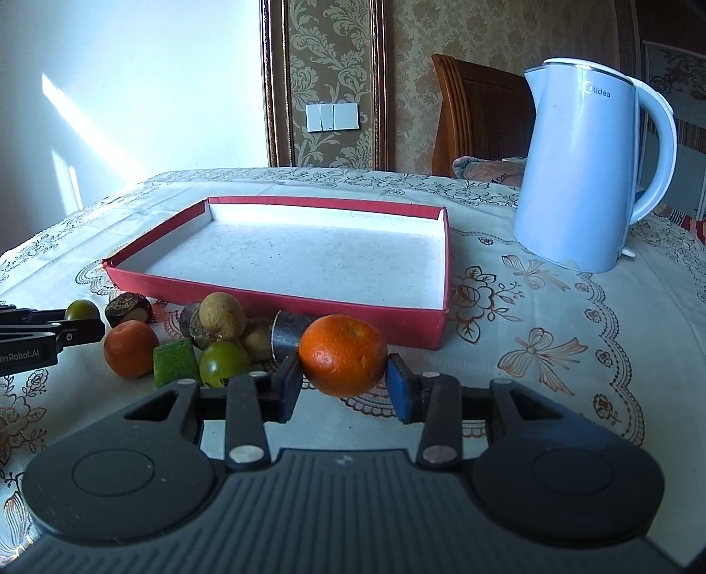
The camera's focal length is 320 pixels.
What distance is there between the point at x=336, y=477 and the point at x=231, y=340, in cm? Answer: 15.9 centimeters
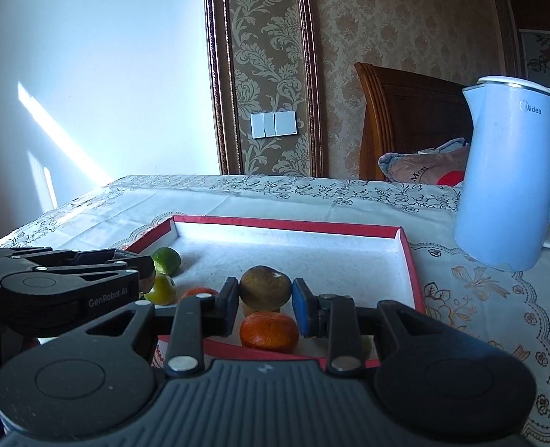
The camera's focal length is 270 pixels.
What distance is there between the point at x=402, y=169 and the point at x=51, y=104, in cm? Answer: 136.7 centimeters
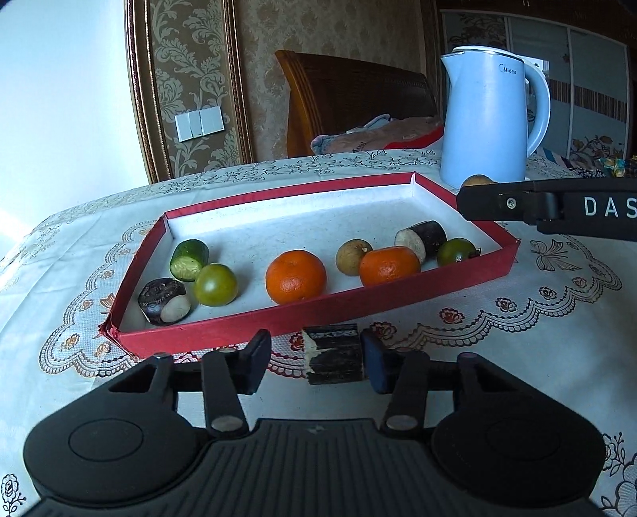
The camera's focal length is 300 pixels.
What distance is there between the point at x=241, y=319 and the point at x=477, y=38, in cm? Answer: 387.6 centimeters
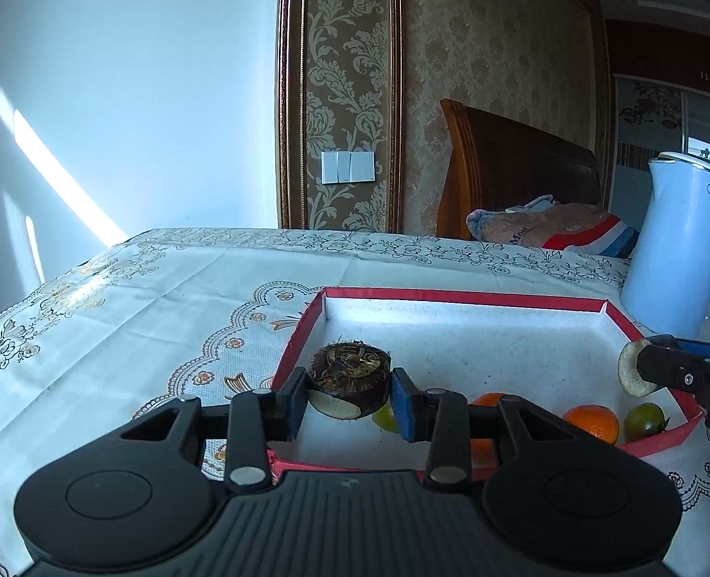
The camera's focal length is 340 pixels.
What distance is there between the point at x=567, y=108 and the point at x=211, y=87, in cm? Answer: 212.6 centimeters
